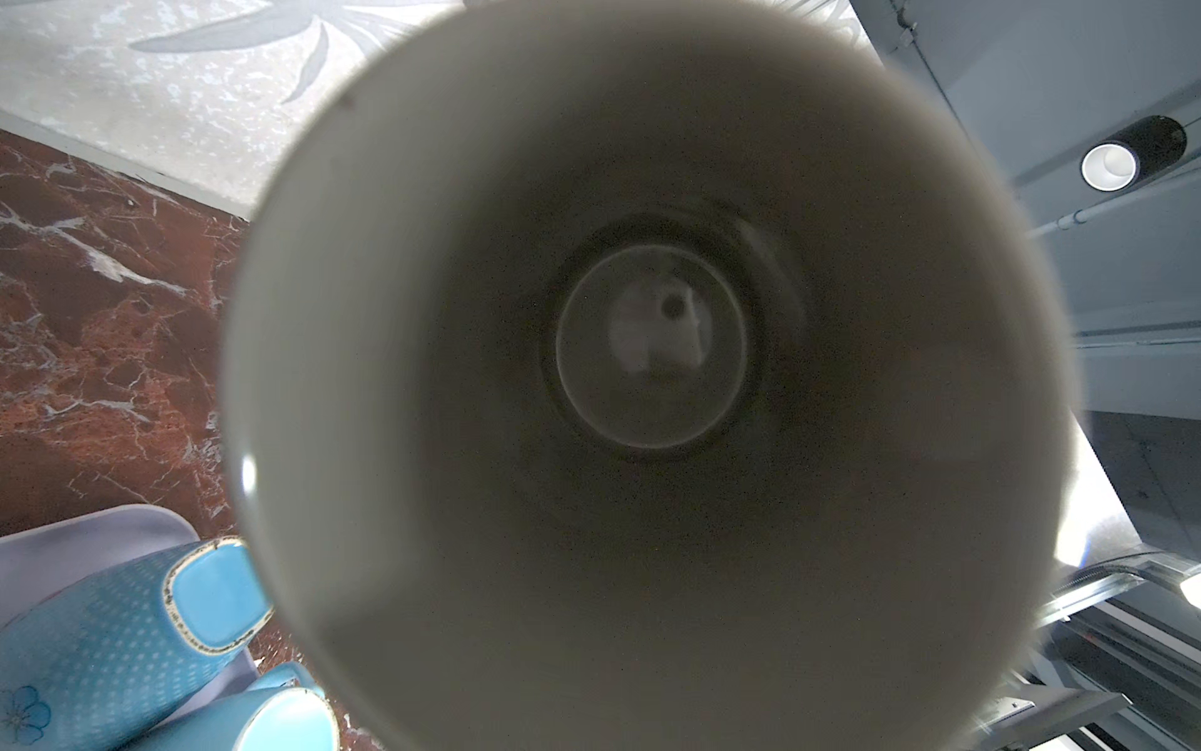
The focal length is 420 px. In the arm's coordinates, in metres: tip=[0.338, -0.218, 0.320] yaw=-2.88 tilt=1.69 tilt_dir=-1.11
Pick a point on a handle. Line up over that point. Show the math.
Handle: at (285, 671)
Going straight down, the gripper lands: below the picture
Gap right in the picture ≈ 0.044 m
Gap up in the picture ≈ 0.153 m
Picture right, in the arm's axes = (cos(yaw), sin(yaw)) = (cos(-2.88), sin(-2.88)) = (-0.966, -0.259)
Picture up, in the arm's axes = (-sin(yaw), cos(yaw)) = (0.259, -0.966)
Move = gap right * picture right + gap up * picture up = 0.044 * (-0.966, -0.259) + 0.153 * (0.259, -0.966) = (-0.003, -0.159) m
Target = tip + move = (0.338, -0.218) + (-0.003, -0.159) = (0.335, -0.377) m
Distance to move = sqrt((-0.003)^2 + (-0.159)^2) = 0.159 m
Already lined up (within 0.02 m)? 0.159 >= 0.02, so no
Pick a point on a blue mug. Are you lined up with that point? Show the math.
Blue mug: at (110, 653)
Going straight down, the gripper lands: below the picture
Gap right in the picture ≈ -0.037 m
Gap up in the picture ≈ 0.077 m
Picture right, in the arm's axes = (cos(yaw), sin(yaw)) = (cos(-2.88), sin(-2.88)) = (-0.966, -0.259)
Picture up, in the arm's axes = (-sin(yaw), cos(yaw)) = (0.259, -0.966)
Move = gap right * picture right + gap up * picture up = -0.037 * (-0.966, -0.259) + 0.077 * (0.259, -0.966) = (0.056, -0.065) m
Target = tip + move = (0.338, -0.218) + (0.056, -0.065) = (0.394, -0.283) m
Distance to move = sqrt(0.056^2 + (-0.065)^2) = 0.086 m
Lined up (within 0.02 m)? 0.086 >= 0.02, so no
